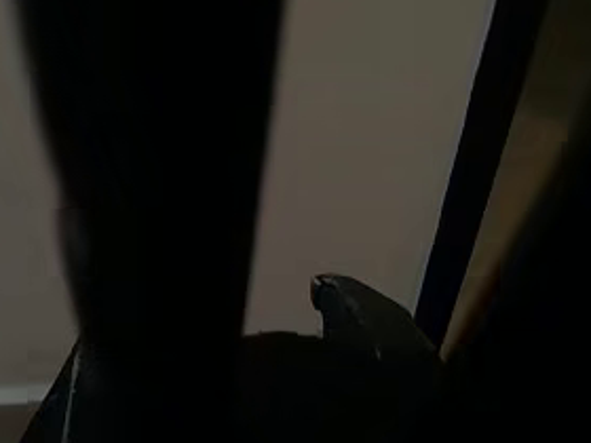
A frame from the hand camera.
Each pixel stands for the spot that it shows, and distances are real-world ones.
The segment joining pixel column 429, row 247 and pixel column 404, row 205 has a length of 5.5 centimeters.
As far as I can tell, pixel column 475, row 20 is 55.3 centimeters from the camera.
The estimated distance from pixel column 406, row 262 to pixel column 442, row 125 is 13.9 centimeters.
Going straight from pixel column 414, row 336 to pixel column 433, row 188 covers 56.2 centimeters.
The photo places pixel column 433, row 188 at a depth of 65.5 centimeters.
